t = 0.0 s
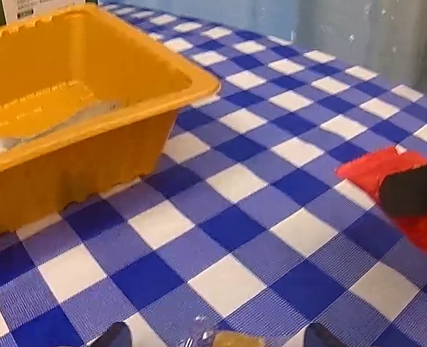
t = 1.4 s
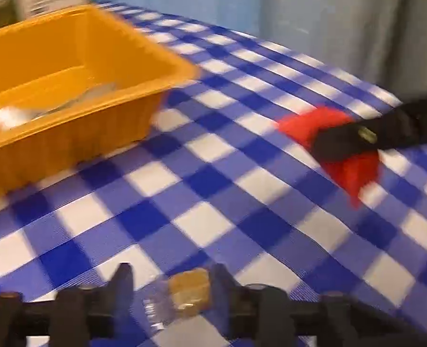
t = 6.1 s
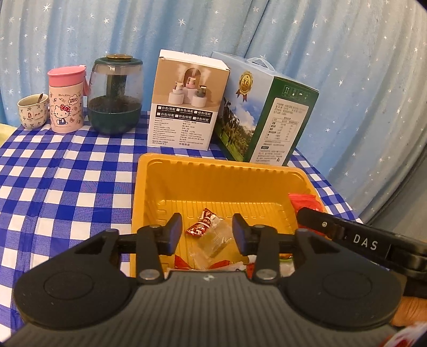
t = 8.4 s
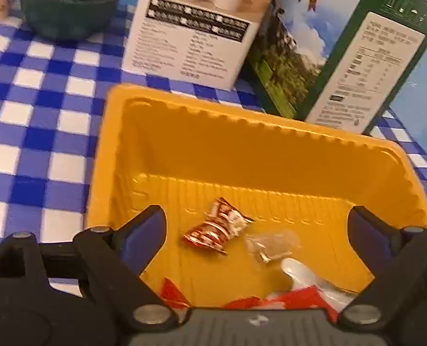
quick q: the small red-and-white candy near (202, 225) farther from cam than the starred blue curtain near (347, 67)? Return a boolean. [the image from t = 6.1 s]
False
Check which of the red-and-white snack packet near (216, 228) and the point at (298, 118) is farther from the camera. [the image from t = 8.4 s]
The point at (298, 118).
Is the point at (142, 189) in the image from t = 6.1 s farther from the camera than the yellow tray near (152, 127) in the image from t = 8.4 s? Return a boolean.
False
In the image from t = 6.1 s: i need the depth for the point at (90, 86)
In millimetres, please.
Around 353 millimeters.
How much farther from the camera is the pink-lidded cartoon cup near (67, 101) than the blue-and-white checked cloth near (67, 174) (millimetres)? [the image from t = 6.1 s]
Around 50 millimeters.
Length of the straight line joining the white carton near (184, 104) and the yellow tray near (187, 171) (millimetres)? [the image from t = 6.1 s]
Around 155 millimeters.
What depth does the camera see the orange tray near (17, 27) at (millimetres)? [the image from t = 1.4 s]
Around 308 millimeters.
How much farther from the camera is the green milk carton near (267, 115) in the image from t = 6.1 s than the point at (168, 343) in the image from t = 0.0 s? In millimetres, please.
157 millimeters.
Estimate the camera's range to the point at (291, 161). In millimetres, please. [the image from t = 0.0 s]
Around 274 millimeters.
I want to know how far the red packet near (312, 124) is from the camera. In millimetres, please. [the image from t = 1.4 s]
Around 193 millimeters.
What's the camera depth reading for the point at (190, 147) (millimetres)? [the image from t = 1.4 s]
Around 279 millimeters.
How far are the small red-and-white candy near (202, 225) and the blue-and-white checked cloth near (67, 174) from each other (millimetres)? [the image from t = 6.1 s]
Around 239 millimeters.
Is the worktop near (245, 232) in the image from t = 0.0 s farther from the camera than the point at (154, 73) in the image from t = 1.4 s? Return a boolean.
False
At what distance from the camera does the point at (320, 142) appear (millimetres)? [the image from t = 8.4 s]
Around 291 millimeters.
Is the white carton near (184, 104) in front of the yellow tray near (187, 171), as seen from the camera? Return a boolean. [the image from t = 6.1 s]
False
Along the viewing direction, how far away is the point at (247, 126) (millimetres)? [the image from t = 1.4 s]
Around 304 millimeters.
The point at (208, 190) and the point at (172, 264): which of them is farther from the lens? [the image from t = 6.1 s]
The point at (208, 190).
